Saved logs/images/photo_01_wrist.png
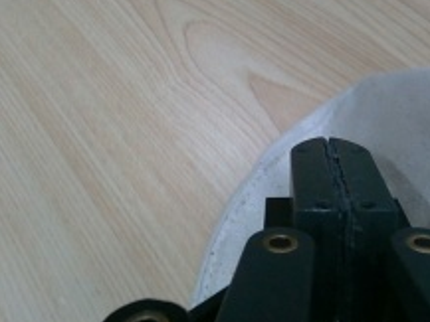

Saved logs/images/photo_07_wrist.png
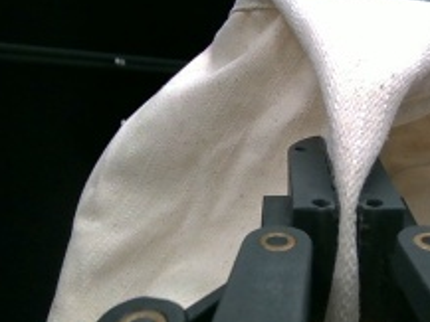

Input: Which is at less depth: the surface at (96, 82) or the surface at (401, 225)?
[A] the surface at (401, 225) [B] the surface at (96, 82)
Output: [A] the surface at (401, 225)
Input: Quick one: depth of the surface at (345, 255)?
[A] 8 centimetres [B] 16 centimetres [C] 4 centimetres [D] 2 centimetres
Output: [A] 8 centimetres
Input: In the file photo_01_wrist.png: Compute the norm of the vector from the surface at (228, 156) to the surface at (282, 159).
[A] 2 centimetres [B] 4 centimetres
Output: [A] 2 centimetres
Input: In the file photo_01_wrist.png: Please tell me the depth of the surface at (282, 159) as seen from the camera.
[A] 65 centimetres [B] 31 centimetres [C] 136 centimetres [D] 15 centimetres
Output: [D] 15 centimetres
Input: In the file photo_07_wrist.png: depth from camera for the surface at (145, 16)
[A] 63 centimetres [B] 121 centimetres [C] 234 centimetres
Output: [B] 121 centimetres
